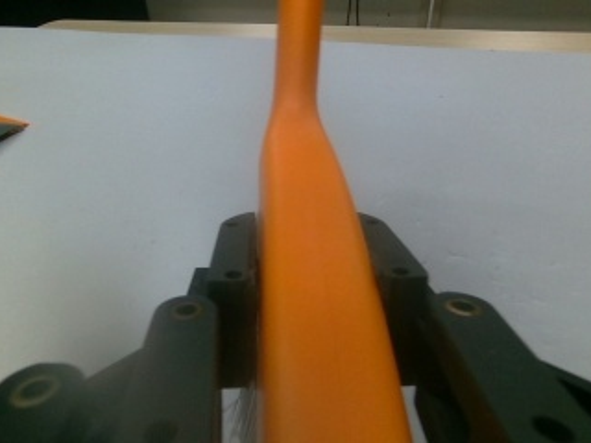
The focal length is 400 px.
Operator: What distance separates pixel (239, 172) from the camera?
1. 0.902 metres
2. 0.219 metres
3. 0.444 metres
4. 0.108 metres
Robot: 2
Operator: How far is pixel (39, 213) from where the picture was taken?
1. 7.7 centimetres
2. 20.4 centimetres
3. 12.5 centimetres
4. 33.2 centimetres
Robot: 2
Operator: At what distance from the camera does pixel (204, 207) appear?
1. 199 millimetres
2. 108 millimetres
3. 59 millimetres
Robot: 1
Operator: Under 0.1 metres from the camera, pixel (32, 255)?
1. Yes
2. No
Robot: 2
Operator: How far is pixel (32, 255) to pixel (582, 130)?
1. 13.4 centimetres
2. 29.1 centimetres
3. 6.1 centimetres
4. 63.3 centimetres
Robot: 2
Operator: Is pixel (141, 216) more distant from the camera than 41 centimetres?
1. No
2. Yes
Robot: 1
